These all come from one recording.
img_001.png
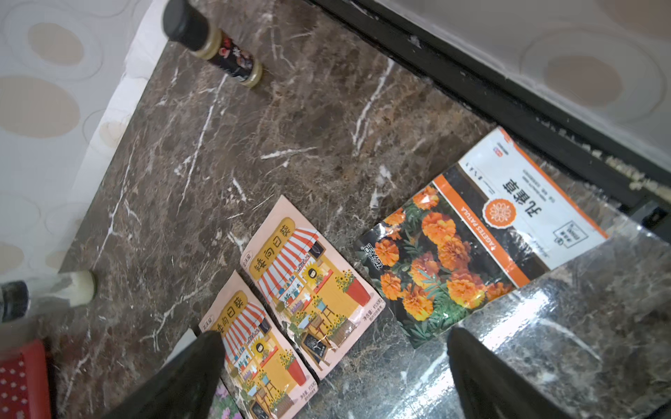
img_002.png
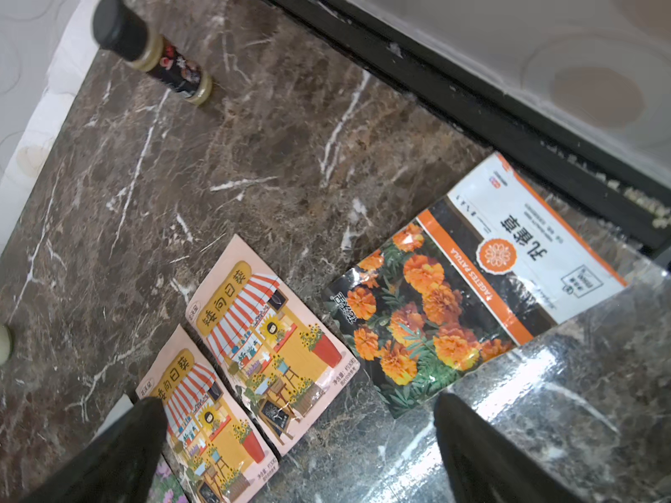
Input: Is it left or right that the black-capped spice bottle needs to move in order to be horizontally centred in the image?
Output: right
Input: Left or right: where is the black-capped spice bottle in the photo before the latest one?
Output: left
